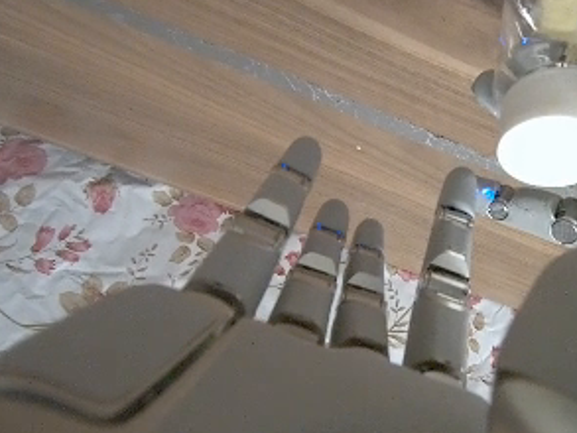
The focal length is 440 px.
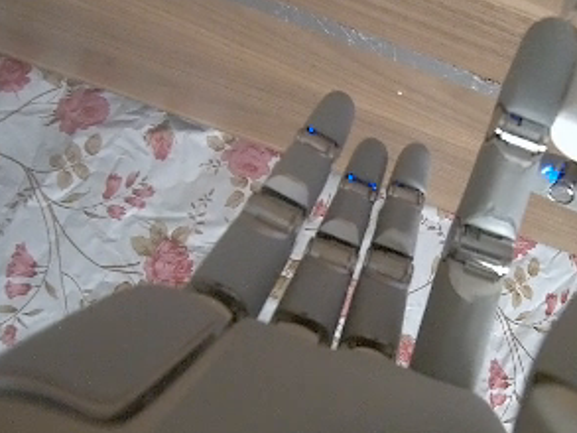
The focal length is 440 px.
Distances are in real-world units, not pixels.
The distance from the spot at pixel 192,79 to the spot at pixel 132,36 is 59 millimetres.
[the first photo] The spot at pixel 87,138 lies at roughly 571 millimetres from the camera.
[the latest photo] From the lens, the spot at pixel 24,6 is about 500 millimetres away.
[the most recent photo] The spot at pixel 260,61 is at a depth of 419 millimetres.
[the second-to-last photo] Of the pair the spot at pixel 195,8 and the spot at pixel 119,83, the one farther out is the spot at pixel 119,83.
